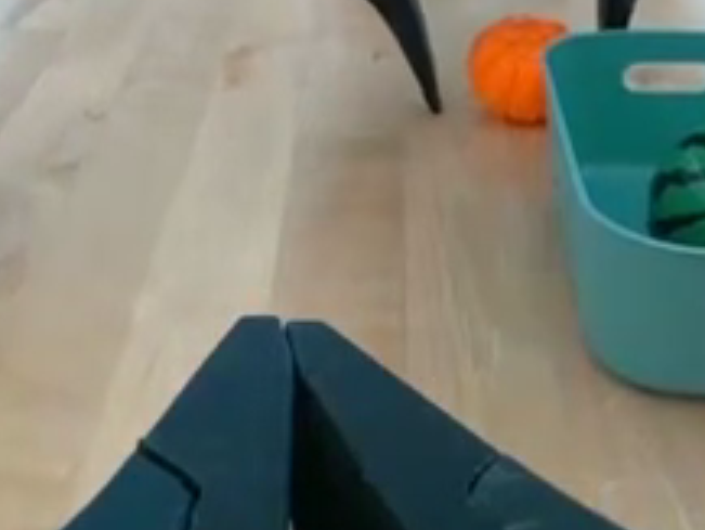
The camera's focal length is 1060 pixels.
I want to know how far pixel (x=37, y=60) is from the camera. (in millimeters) 555 millimeters
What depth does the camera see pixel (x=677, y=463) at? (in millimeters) 320 millimeters
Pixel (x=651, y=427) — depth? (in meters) 0.332 meters
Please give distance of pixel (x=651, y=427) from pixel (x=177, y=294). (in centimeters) 16.4 centimeters
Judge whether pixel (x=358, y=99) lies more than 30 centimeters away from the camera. yes
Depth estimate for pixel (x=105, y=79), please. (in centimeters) 53.5 centimeters
